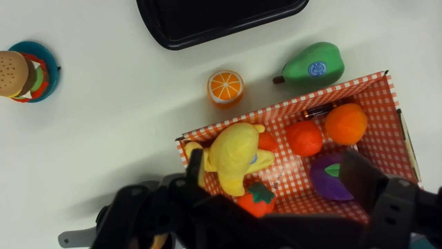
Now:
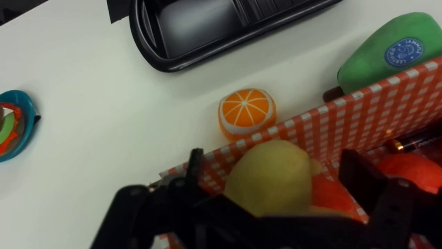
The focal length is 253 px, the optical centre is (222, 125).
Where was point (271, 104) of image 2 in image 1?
[241, 84]
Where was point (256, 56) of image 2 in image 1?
[234, 42]
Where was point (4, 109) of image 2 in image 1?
[33, 62]
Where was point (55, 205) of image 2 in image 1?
[88, 136]
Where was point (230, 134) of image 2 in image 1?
[215, 103]
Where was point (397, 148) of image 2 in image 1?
[305, 116]
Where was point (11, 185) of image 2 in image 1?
[47, 120]
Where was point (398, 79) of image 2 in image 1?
[304, 97]
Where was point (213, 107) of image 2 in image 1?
[201, 76]
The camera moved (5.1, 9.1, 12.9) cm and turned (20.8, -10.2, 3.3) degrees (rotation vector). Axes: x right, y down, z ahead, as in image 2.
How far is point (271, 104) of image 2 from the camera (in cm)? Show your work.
Same point in image 1: (241, 84)
Lens distortion: small
With the camera's turn undone = (241, 84) rotated by (-20.8, 10.2, -3.3) degrees = (288, 175)
Disparity in y = 175 - 104 = 71 px
Pixels from centre = 175 - 125 = 50 px
Depth = (focal length * move down - pixels from centre * move ahead) / disparity = (253 * 9.1 - 50 * 12.9) / 71 = (2302.3 - 645) / 71 = 1657.3 / 71 = 23.3 cm
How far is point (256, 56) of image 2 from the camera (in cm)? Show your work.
Same point in image 1: (234, 42)
Lens distortion: small
With the camera's turn undone = (234, 42) rotated by (-20.8, 10.2, -3.3) degrees = (277, 134)
Disparity in y = 134 - 56 = 78 px
Pixels from centre = 134 - 125 = 9 px
Depth = (focal length * move down - pixels from centre * move ahead) / disparity = (253 * 9.1 - 9 * 12.9) / 78 = (2302.3 - 116.1) / 78 = 2186.2 / 78 = 28.0 cm
